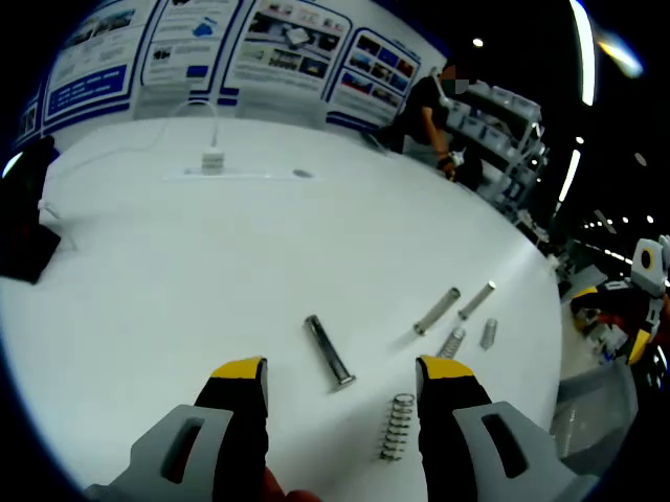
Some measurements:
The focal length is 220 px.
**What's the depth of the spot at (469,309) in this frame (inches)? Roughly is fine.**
I'd say 9 inches.

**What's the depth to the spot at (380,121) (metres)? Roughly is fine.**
2.24 metres, roughly.

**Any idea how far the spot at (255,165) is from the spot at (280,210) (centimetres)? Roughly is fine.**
16 centimetres or so.

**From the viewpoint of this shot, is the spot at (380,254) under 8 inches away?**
No

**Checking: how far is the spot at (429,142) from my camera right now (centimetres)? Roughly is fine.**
Looks like 125 centimetres.

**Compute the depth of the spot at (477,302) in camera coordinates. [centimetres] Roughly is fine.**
Estimated at 22 centimetres.

